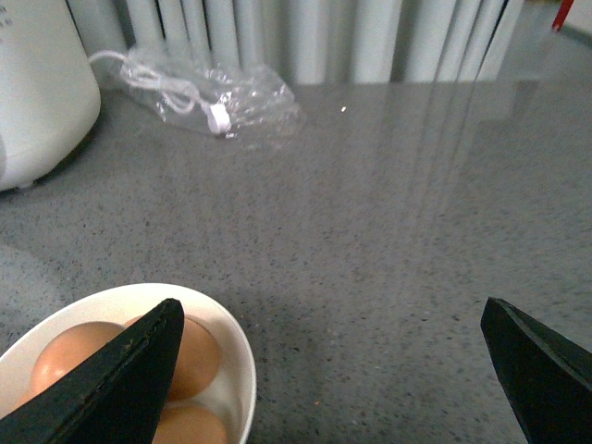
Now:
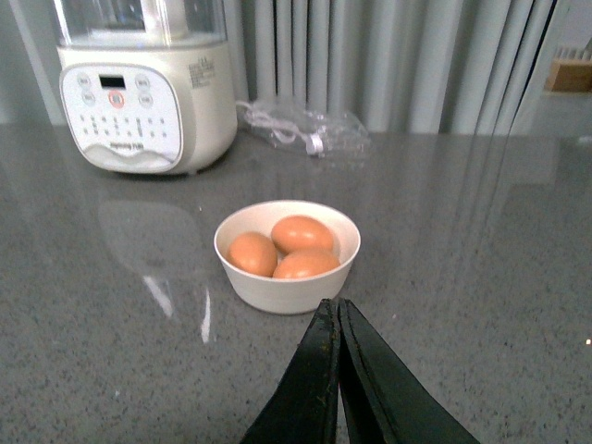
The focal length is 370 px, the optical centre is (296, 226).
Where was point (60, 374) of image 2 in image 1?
out of view
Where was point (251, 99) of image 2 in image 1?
[127, 45]
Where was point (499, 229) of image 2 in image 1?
[483, 260]
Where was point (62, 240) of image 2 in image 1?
out of view
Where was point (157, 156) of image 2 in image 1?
out of view
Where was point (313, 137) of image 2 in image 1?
[214, 109]
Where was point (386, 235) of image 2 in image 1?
[316, 293]
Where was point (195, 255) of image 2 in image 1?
out of view
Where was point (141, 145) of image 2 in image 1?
out of view
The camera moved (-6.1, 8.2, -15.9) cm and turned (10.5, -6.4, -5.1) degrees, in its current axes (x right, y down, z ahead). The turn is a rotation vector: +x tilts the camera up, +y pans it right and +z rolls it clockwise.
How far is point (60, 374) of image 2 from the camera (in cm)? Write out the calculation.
In image 1: out of view, so can't triangulate
Depth ≈ 24.1 cm
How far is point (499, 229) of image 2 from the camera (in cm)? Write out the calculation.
In image 1: (483, 260)
Lens distortion: small
With the camera's turn undone = (483, 260) rotated by (-10.5, 6.4, 5.1) degrees = (540, 356)
Parallax in y = 356 - 229 = 127 px
Pixels from centre = 356 - 226 = 130 px
Depth = (focal length · move down - pixels from centre · move ahead) / parallax = (370 · 8.2 - 130 · (-15.9)) / 127 = (3034 - (-2067)) / 127 = 5101 / 127 = 40.2 cm
